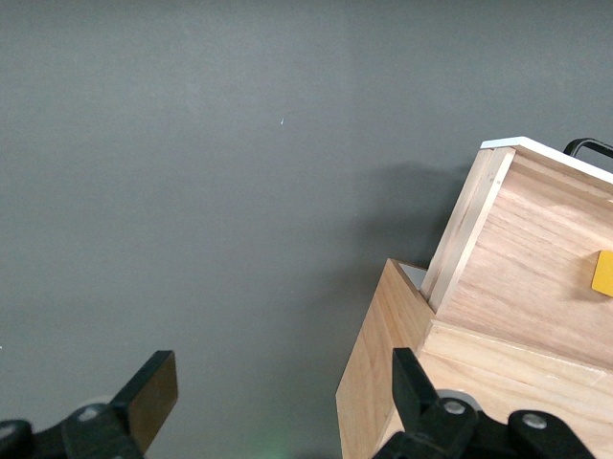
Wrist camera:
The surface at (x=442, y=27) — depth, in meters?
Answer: 0.482 meters
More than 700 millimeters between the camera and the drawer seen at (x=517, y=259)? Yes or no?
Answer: no
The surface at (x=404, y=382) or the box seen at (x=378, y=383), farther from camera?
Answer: the box seen at (x=378, y=383)
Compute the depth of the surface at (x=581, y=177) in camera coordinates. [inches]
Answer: 14.5 inches
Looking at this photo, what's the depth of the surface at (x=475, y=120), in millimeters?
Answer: 513 millimeters
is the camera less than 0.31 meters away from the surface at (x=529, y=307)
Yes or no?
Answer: no
